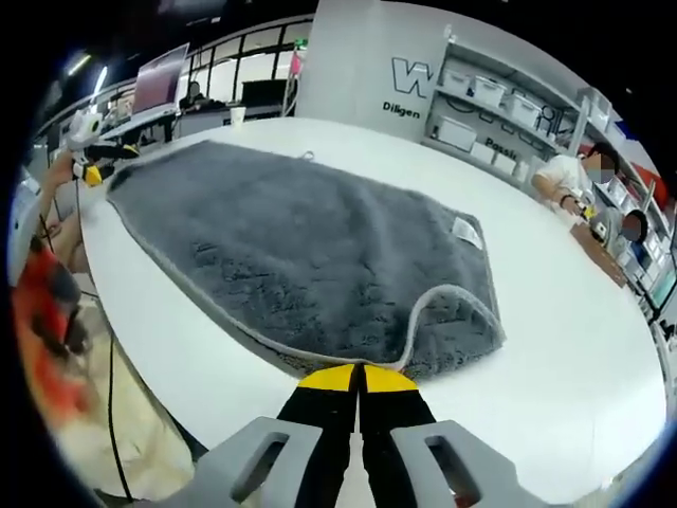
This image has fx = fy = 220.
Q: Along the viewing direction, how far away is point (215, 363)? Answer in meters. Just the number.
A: 0.11
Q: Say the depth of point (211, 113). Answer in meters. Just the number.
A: 1.65
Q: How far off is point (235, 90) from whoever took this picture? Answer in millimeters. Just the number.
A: 2999
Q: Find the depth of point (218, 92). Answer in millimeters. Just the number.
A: 3069
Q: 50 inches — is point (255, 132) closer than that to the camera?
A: Yes
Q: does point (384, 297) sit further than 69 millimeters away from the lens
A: Yes
